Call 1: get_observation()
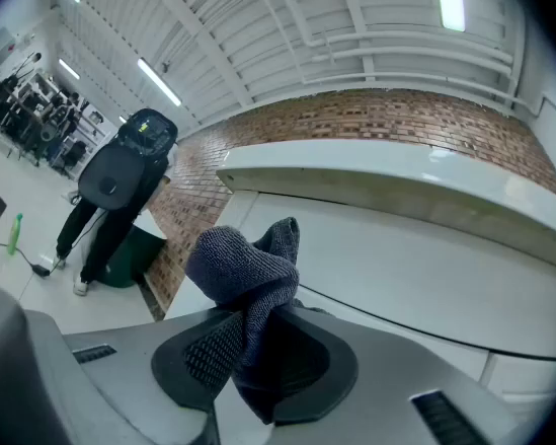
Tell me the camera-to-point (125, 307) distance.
Around 26.1 in.
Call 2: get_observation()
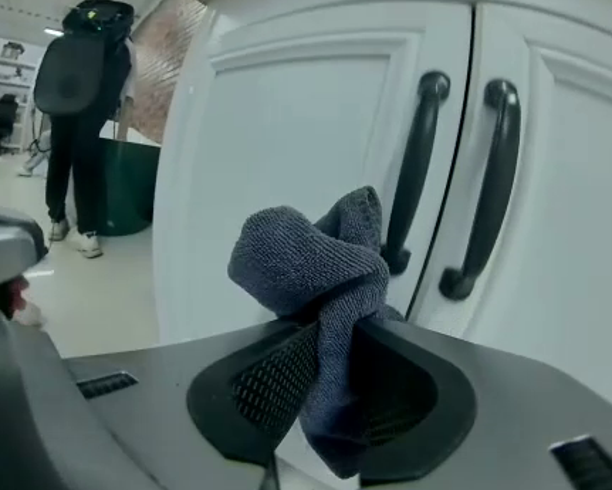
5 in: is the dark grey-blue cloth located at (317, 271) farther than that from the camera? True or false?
false
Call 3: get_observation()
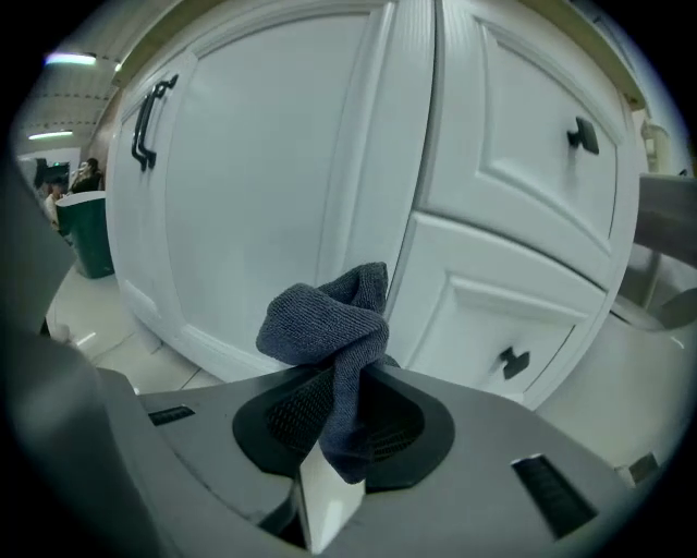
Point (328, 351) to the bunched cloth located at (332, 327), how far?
That's roughly 0.6 in.
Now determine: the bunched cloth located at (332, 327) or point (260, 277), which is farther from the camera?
Point (260, 277) is more distant.
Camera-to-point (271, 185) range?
It's 3.6 in away.
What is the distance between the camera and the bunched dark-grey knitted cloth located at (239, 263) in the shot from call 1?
It's roughly 3.2 in from the lens.
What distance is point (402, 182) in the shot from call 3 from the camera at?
Close to 3.2 in.
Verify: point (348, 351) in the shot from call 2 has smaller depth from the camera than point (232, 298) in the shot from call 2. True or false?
true
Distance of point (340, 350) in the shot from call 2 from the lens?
It's 3.8 in away.
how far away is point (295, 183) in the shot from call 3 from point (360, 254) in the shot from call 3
It's about 2.3 in.
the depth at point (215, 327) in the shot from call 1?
Maybe 2.5 in.
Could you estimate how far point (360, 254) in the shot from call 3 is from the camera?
Point (360, 254) in the shot from call 3 sits about 3.9 in away.
